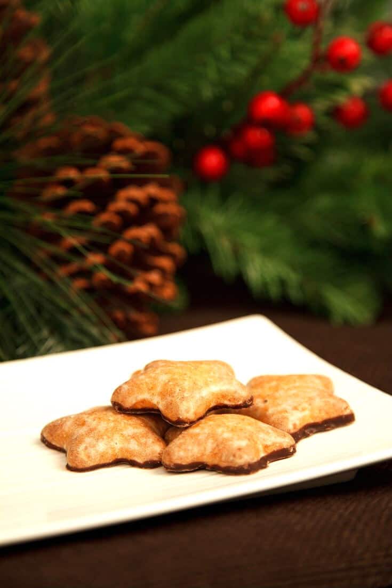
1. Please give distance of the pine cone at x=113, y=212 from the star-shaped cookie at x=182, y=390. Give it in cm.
About 13.9 cm, straight-line.
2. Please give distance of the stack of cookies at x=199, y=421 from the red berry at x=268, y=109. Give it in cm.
About 19.9 cm, straight-line.
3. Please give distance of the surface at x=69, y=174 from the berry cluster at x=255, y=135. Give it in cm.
About 10.1 cm, straight-line.
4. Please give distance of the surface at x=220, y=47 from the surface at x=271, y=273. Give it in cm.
About 11.3 cm, straight-line.
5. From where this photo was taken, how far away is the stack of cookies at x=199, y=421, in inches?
About 14.7 in from the camera.
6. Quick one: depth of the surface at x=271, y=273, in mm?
Around 551 mm.
